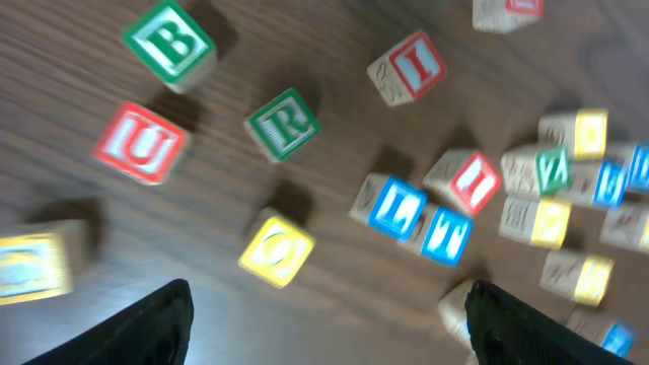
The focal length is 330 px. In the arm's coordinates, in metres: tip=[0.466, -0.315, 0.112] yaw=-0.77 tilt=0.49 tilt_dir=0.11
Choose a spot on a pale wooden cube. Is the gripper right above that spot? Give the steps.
Pale wooden cube: pixel (575, 274)
Spot straight below the gripper: (273, 233)
Gap right in the picture ≈ 0.228 m
Gap up in the picture ≈ -0.045 m
Picture right, in the arm's axes = (cos(yaw), sin(yaw)) = (cos(-0.77), sin(-0.77)) = (0.718, -0.696)
Picture up, in the arm's axes = (-sin(yaw), cos(yaw)) = (0.696, 0.718)
Move = gap right × picture right + gap up × picture up = 0.228 × (0.718, -0.696) + (-0.045) × (0.696, 0.718) = (0.132, -0.191) m
New position = tip + move = (0.466, -0.315) + (0.132, -0.191) = (0.598, -0.506) m
Distance to move = √(0.132² + (-0.191)²) = 0.232 m
Lined up (within 0.02 m)? 0.232 ≥ 0.02, so no
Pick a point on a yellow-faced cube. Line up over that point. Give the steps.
Yellow-faced cube: pixel (276, 253)
Spot straight below the gripper: (273, 233)
Gap right in the picture ≈ 0.001 m
Gap up in the picture ≈ -0.011 m
Picture right, in the arm's axes = (cos(yaw), sin(yaw)) = (cos(-0.77), sin(-0.77)) = (0.718, -0.696)
Picture up, in the arm's axes = (-sin(yaw), cos(yaw)) = (0.696, 0.718)
Move = gap right × picture right + gap up × picture up = 0.001 × (0.718, -0.696) + (-0.011) × (0.696, 0.718) = (-0.007, -0.009) m
New position = tip + move = (0.466, -0.315) + (-0.007, -0.009) = (0.459, -0.324) m
Distance to move = √((-0.007)² + (-0.009)²) = 0.011 m
Lined up before the move (within 0.02 m)? 0.011 < 0.02, so yes
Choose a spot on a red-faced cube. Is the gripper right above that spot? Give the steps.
Red-faced cube: pixel (140, 147)
Spot straight below the gripper: (273, 233)
Gap right in the picture ≈ -0.062 m
Gap up in the picture ≈ 0.044 m
Picture right, in the arm's axes = (cos(yaw), sin(yaw)) = (cos(-0.77), sin(-0.77)) = (0.718, -0.696)
Picture up, in the arm's axes = (-sin(yaw), cos(yaw)) = (0.696, 0.718)
Move = gap right × picture right + gap up × picture up = -0.062 × (0.718, -0.696) + 0.044 × (0.696, 0.718) = (-0.014, 0.075) m
New position = tip + move = (0.466, -0.315) + (-0.014, 0.075) = (0.452, -0.240) m
Distance to move = √((-0.014)² + 0.075²) = 0.076 m
Lined up (within 0.02 m)? 0.076 ≥ 0.02, so no
